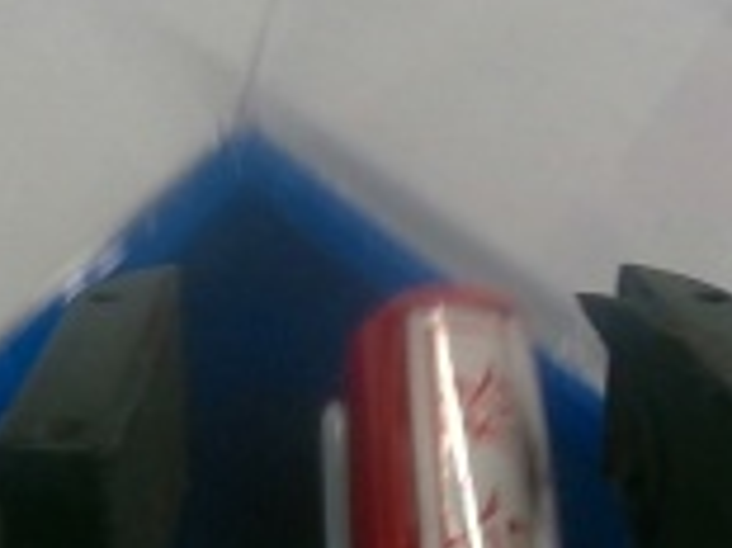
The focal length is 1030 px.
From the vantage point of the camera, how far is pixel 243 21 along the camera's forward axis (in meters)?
0.205

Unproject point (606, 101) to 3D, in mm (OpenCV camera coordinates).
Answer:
(46, -33, 200)

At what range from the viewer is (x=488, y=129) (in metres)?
0.196

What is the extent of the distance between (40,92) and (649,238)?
11.7 cm

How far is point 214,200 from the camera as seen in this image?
0.167 m

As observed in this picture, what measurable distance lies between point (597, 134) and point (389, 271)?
58 millimetres

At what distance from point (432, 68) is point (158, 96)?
0.053m

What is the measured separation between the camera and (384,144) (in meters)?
0.193

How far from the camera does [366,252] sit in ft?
0.539

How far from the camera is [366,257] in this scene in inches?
6.46

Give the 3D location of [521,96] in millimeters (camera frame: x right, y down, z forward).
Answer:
(29, -34, 200)

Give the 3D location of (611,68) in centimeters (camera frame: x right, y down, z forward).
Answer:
(4.7, -4.0, 20.4)

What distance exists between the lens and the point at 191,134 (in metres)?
0.192

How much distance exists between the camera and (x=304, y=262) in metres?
0.164

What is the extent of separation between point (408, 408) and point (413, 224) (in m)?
0.071

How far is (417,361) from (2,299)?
9.0 centimetres

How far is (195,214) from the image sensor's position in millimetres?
166
